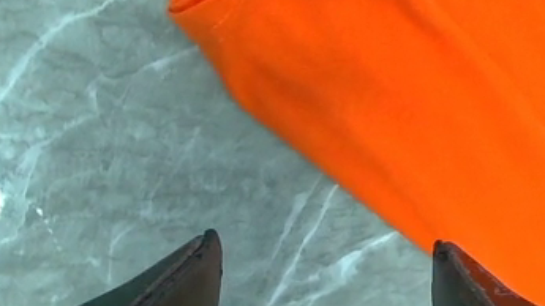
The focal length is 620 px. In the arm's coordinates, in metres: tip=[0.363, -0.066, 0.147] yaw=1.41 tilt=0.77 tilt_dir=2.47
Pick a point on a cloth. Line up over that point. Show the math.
Cloth: pixel (466, 0)
Going straight down, the gripper lands at: (205, 155)
Gap right in the picture ≈ 0.126 m
Gap up in the picture ≈ 0.068 m
Picture right, in the arm's axes = (cos(yaw), sin(yaw)) = (cos(1.41), sin(1.41)) = (0.160, 0.987)
Picture up, in the arm's axes = (-sin(yaw), cos(yaw)) = (-0.987, 0.160)
Move = gap right × picture right + gap up × picture up = 0.126 × (0.160, 0.987) + 0.068 × (-0.987, 0.160) = (-0.047, 0.135) m
Target = tip + move = (0.363, -0.066) + (-0.047, 0.135) = (0.316, 0.069) m
Distance to move = √((-0.047)² + 0.135²) = 0.143 m
Lined up already (within 0.02 m)? 0.143 ≥ 0.02, so no
